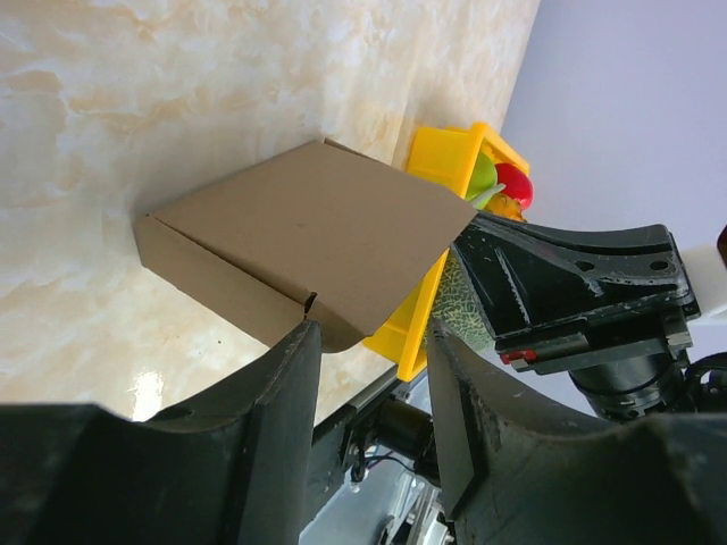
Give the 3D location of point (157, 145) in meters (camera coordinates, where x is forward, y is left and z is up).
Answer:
(0.176, 0.085, 0.051)

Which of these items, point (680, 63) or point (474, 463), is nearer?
point (474, 463)

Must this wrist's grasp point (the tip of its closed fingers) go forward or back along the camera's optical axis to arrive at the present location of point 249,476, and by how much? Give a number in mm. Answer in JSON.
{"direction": "back", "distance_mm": 82}

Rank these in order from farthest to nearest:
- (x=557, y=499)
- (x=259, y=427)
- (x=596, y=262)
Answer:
(x=596, y=262)
(x=259, y=427)
(x=557, y=499)

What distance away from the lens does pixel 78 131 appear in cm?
14.8

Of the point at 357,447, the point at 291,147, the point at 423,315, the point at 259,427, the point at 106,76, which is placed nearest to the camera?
the point at 259,427

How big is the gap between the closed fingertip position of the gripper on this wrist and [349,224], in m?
0.060

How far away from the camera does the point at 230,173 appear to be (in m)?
0.217

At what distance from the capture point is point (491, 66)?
0.550 m

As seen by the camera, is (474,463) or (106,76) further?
(106,76)

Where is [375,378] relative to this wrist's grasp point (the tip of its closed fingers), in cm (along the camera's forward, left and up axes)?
(39.8, -0.7, -11.1)

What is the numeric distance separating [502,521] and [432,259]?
0.124 metres

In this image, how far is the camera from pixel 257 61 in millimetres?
208

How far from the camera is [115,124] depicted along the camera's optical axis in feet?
0.519

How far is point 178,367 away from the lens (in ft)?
0.753

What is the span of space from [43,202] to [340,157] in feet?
0.473

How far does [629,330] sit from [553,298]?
40 millimetres

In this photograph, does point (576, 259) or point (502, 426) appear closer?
point (502, 426)

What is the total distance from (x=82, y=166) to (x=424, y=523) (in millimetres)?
1552

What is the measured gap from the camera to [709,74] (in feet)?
2.093

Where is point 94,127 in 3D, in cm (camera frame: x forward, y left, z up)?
(15.2, 9.5, 5.0)

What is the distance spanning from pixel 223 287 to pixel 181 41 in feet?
0.318

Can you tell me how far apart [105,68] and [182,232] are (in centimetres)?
6.0

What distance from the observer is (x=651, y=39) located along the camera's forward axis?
0.662 meters

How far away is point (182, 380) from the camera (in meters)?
0.235

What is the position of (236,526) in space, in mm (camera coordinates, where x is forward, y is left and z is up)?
(69, 21, -39)

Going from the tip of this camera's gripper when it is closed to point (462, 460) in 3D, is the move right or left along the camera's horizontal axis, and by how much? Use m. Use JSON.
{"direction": "right", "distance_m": 0.017}
